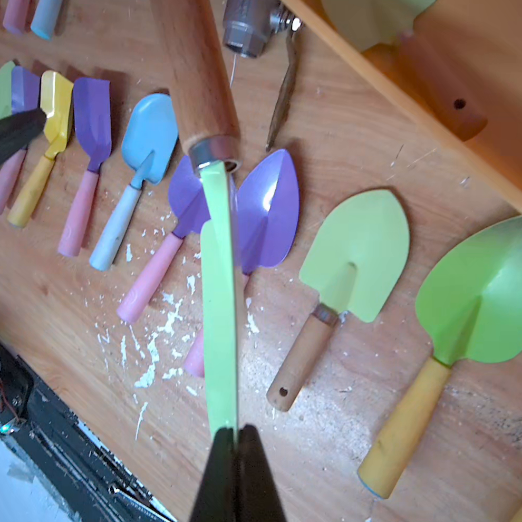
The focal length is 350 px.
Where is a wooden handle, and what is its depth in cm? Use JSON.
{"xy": [400, 436], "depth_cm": 25.7}
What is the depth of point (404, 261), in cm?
27.4
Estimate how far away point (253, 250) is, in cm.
34.0
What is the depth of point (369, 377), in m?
0.294
